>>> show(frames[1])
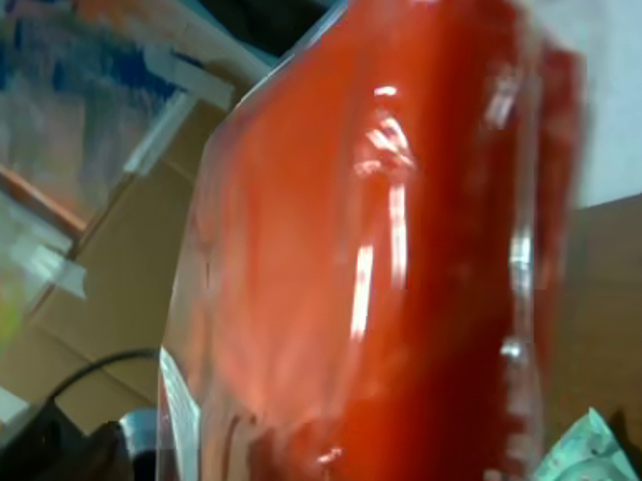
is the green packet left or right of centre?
right
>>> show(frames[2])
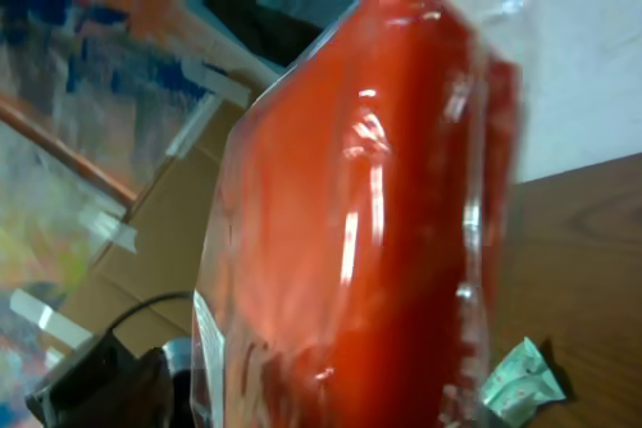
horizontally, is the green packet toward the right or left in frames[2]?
right
